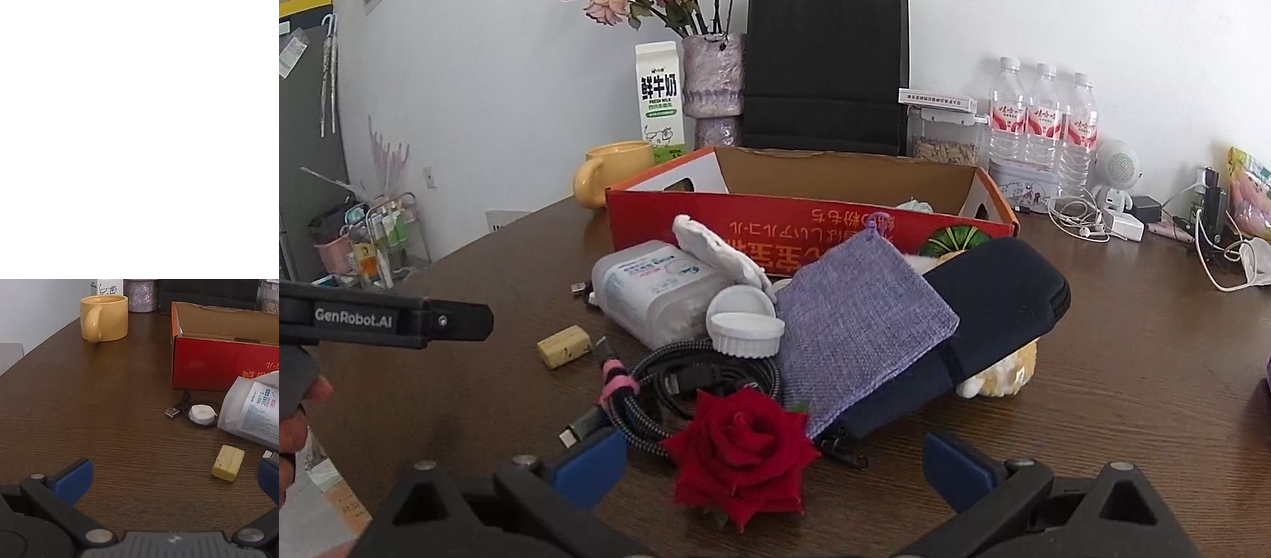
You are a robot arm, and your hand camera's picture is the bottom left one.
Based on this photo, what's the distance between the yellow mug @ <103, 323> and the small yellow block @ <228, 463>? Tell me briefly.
Roughly 353 millimeters.
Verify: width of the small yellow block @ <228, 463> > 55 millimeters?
No
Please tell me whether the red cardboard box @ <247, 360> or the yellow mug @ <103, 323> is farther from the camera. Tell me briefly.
That's the yellow mug.
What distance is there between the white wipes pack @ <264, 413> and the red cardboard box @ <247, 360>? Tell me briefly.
Straight line: 101 millimeters.
